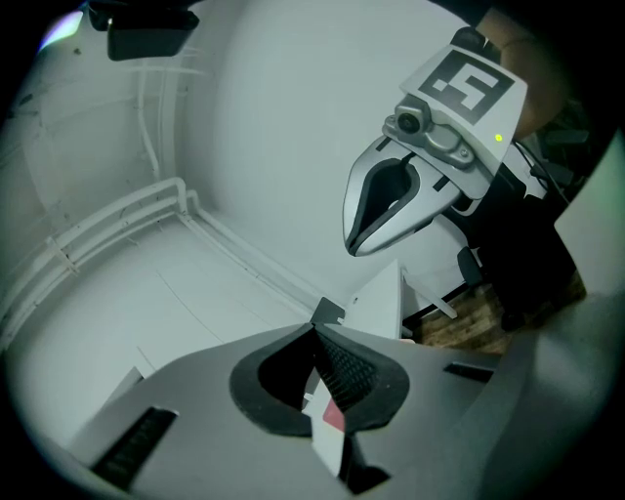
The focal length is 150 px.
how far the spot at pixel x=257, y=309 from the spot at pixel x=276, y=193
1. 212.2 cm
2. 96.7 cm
2
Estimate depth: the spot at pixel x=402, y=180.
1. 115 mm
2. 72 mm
1
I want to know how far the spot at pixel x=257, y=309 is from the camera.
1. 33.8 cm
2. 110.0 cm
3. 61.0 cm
2
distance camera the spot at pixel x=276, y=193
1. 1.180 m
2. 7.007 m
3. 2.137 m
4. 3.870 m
1
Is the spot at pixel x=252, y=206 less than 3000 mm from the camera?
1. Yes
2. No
1
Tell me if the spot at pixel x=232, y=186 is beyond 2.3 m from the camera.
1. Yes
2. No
2
